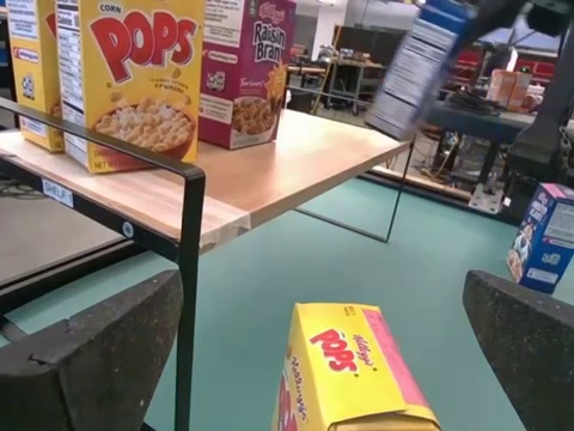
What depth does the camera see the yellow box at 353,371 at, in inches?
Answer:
5.8 inches.
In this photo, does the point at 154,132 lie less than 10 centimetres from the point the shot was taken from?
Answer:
No.
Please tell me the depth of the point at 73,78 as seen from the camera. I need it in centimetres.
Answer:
21.2 centimetres.
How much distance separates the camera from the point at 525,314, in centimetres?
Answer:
8.2 centimetres.
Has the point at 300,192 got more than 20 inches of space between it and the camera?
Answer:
No.
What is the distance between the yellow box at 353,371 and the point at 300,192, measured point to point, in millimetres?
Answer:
136 millimetres.
